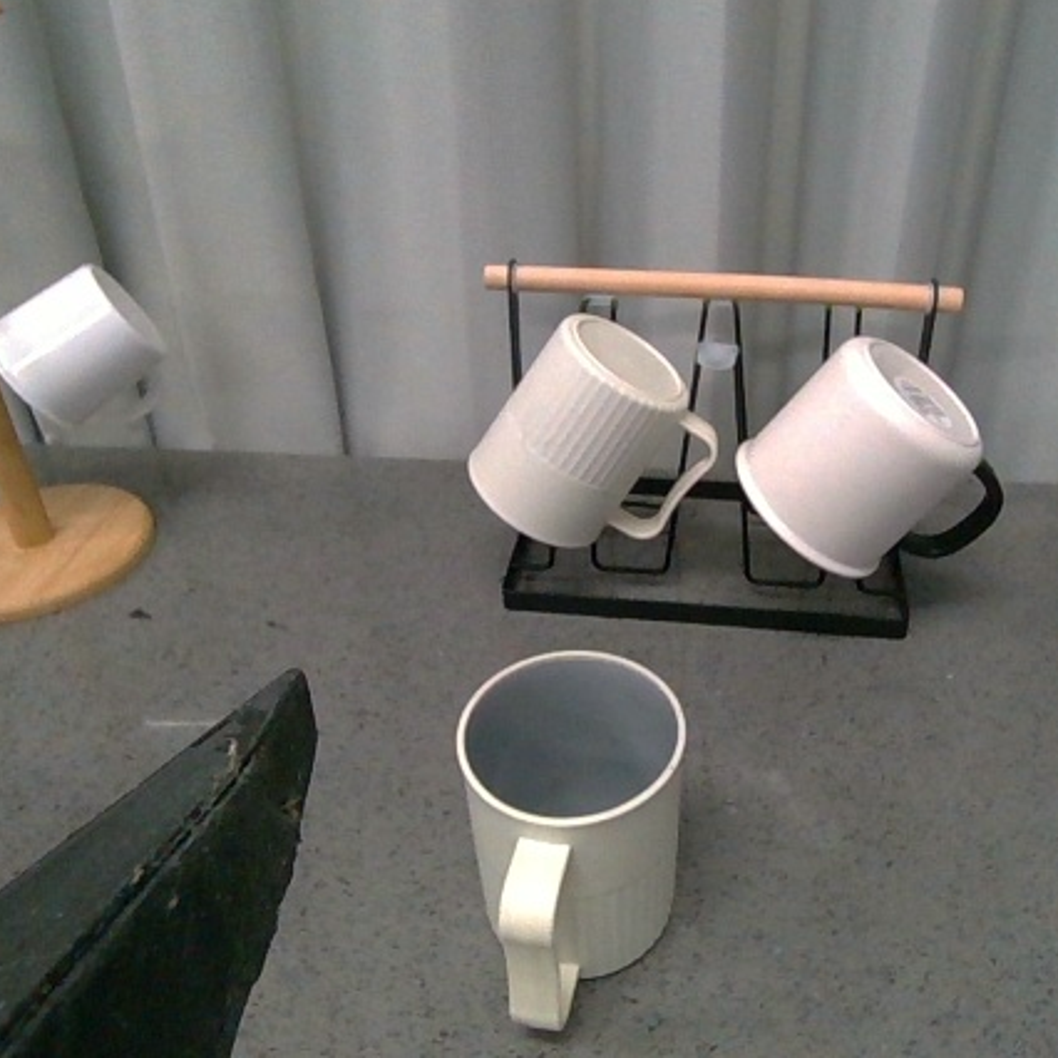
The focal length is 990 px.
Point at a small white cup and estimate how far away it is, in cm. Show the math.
Location: (80, 339)
Endpoints: (36, 297), (112, 396)
Span in the image = √((112 − 36)² + (396 − 297)²) = 125 px
True span ≈ 6.4 cm
Depth = focal length × true span / span in the image = 990 × 6.4 / 125 = 50.7 cm
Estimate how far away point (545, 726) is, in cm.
40.1
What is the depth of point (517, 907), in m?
0.32
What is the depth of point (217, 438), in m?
0.71
